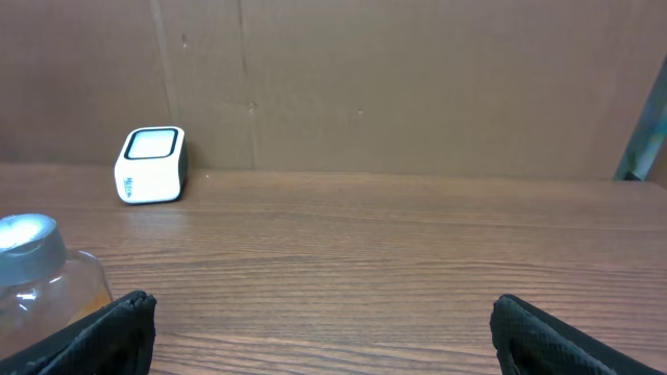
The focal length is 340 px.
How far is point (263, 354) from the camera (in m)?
0.28
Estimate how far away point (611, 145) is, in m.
0.58
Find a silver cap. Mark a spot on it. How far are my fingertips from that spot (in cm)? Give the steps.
Where the fingertips would meet: pixel (329, 310), depth ~ 9.5 cm
Silver cap: pixel (26, 234), depth ~ 16.7 cm
Ahead = object depth - fingertip depth = 16.7 - 9.5 = 7.2 cm
Right of the fingertips ~ -15.1 cm
Down from the fingertips ~ -1.0 cm
Total distance = sqrt(ahead**2 + right**2 + down**2) = sqrt(7.2**2 + (-15.1)**2 + (-1.0)**2) = 16.8 cm
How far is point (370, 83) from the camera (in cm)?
56.8
